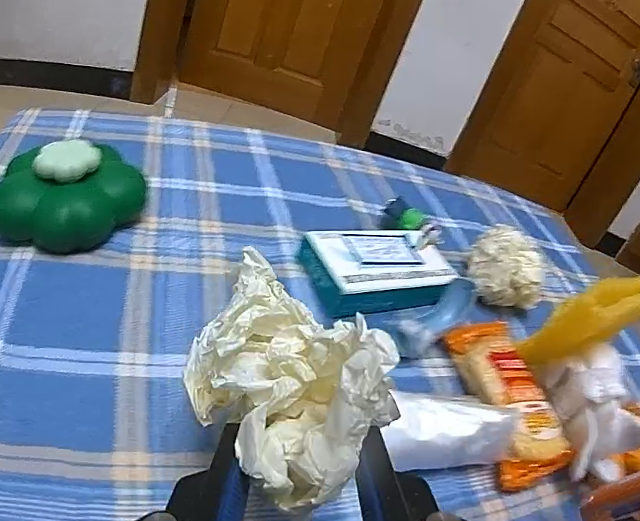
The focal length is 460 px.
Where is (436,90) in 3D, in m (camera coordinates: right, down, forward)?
(0.457, -0.683, 1.684)

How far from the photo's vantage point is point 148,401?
169 millimetres

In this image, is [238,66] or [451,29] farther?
[238,66]

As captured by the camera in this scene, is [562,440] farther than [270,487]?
Yes

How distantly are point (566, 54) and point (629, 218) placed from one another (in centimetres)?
89.7

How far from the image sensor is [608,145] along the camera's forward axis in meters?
2.002

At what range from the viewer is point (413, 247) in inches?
11.23

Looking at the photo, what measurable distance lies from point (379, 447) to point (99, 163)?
218 millimetres

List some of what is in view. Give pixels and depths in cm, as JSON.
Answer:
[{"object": "teal box", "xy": [373, 272], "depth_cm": 25.0}]

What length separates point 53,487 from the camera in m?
0.127

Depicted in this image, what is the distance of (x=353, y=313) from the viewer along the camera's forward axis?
0.803ft

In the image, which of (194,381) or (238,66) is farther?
(238,66)

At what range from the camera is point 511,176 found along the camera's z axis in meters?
2.151

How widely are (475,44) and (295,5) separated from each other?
751 millimetres

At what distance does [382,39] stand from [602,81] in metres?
1.166

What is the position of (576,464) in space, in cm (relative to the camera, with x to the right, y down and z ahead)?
(13.0, 9.7, 18.4)

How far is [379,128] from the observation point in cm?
179.8

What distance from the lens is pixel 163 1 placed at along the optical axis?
57.65 inches
